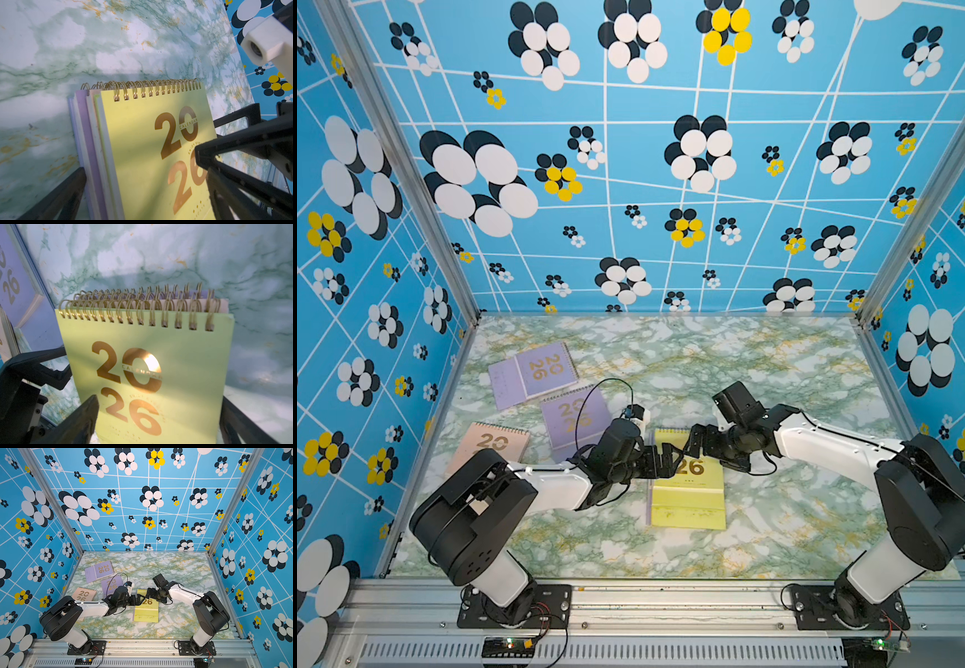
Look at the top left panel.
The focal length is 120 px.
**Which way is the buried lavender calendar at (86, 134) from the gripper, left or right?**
My answer: left.

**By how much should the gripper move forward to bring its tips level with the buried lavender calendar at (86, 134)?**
Around 15 mm forward.

